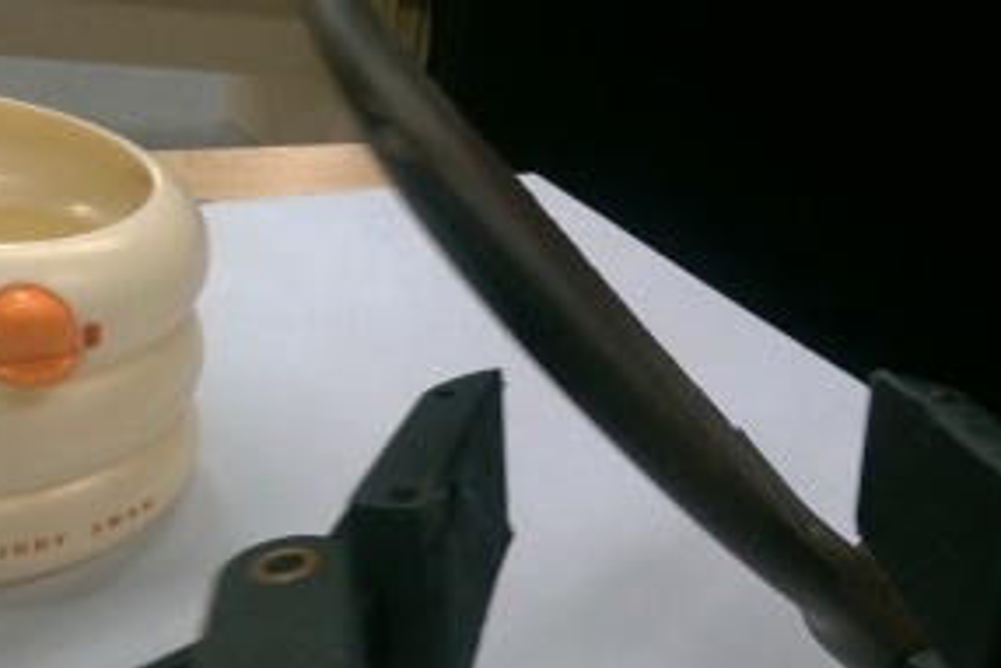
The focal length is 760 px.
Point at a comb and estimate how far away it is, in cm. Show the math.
Location: (603, 351)
Opposite edges: (554, 382), (632, 312)
Apparent span = √((632 - 554)² + (382 - 312)²) = 105 px
Physical span ≈ 1.2 cm
Depth = focal length · physical span / apparent span = 760 · 1.2 / 105 = 8.7 cm
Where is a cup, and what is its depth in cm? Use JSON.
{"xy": [22, 351], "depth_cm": 15.7}
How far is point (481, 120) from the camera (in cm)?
145.9
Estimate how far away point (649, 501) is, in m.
0.321
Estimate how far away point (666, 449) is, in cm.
10.1
